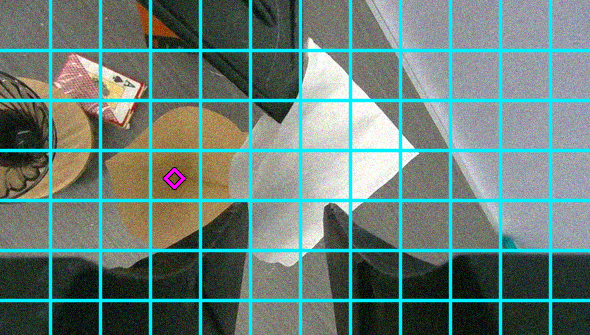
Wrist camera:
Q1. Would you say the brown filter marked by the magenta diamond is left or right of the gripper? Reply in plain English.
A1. Left!

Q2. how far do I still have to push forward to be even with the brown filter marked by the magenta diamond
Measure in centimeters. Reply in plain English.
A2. Around 9.6cm to go.

